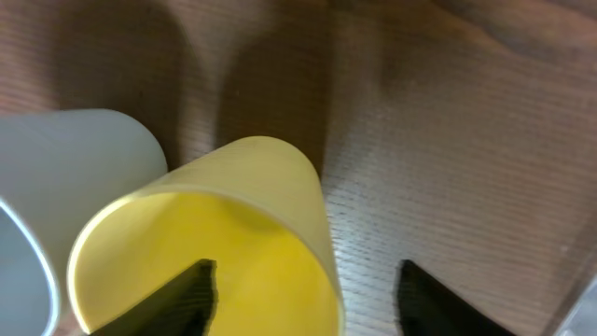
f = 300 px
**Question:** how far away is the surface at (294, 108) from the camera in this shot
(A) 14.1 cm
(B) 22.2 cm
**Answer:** (A) 14.1 cm

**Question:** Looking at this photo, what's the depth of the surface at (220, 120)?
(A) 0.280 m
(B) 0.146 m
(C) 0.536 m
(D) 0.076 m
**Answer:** (B) 0.146 m

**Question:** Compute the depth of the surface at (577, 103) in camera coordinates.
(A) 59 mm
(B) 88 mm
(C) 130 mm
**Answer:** (C) 130 mm

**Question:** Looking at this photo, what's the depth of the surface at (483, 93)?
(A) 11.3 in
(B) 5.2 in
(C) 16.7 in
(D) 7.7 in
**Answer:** (B) 5.2 in

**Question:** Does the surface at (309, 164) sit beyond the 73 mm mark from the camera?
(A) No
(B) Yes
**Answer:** (B) Yes

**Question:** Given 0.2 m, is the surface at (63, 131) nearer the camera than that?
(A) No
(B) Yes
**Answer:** (B) Yes

